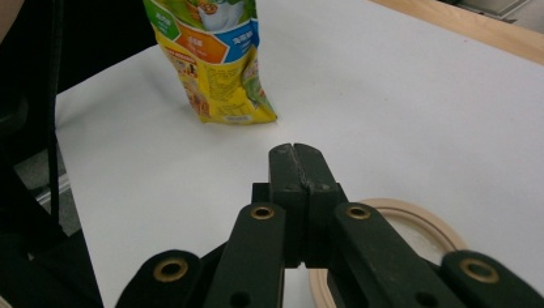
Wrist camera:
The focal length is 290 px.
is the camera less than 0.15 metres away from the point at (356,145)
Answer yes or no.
no
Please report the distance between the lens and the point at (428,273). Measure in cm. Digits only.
5.3
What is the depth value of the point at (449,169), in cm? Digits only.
26.4
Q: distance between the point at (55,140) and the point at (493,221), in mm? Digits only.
517
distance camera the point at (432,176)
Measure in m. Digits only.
0.262
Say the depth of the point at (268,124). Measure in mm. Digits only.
334
